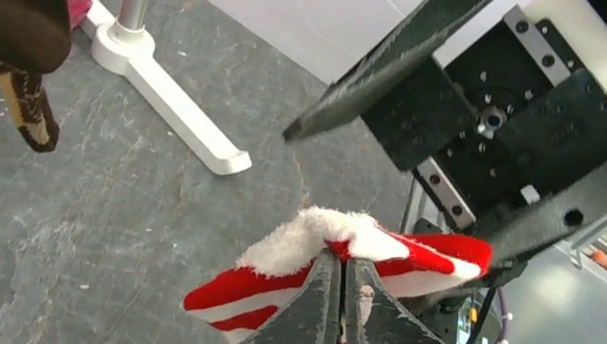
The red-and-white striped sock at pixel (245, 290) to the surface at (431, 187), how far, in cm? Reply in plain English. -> Going straight from the red-and-white striped sock at pixel (245, 290) to the surface at (431, 187) covers 13.7 cm.
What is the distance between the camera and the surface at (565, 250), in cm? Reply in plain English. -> Measured from the camera, the surface at (565, 250) is 76.5 cm away.
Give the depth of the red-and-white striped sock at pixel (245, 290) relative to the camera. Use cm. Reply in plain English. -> The range from the camera to the red-and-white striped sock at pixel (245, 290) is 15.9 cm.
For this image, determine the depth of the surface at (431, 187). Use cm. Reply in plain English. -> The distance from the camera to the surface at (431, 187) is 26.2 cm.
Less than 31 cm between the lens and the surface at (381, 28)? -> Nope.
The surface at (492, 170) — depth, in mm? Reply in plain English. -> From the viewpoint of this photo, the surface at (492, 170) is 250 mm away.
